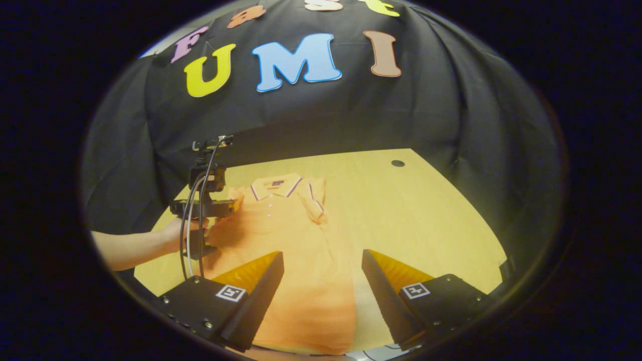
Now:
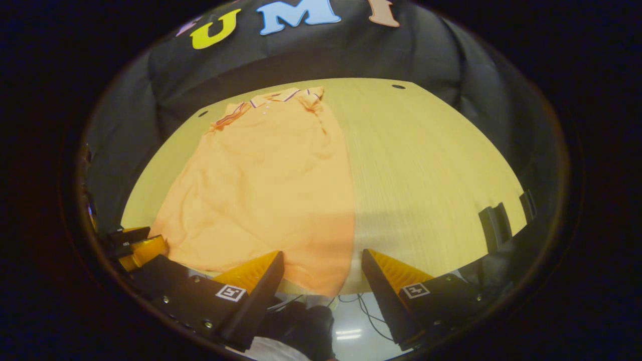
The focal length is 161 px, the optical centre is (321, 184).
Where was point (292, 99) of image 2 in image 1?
[294, 194]
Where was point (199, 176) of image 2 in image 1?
hidden
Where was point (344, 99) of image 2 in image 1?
[346, 198]
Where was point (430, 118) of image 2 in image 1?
[429, 213]
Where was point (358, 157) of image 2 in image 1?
[359, 283]
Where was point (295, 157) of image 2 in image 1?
[306, 283]
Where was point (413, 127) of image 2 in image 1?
[411, 235]
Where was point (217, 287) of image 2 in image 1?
on the gripper
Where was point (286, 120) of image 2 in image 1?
[292, 232]
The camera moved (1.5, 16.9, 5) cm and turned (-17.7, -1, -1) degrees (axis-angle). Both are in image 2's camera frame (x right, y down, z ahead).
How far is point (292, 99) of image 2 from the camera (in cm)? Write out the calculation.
In image 1: (294, 194)
Lens distortion: too large to triangulate
Depth by eye ≈ 40.4 cm
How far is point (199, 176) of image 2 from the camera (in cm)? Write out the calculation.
In image 1: hidden, so can't triangulate
Depth by eye ≈ 23.8 cm
